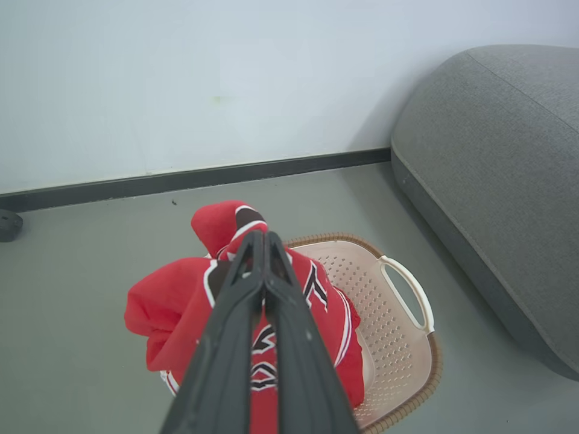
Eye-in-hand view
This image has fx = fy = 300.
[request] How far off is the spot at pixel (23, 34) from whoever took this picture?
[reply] 319 mm
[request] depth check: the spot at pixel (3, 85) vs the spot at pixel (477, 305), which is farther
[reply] the spot at pixel (477, 305)
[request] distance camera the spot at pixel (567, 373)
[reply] 434 mm
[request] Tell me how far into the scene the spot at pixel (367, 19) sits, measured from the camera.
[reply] 480 mm
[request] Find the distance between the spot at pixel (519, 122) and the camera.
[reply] 438 mm
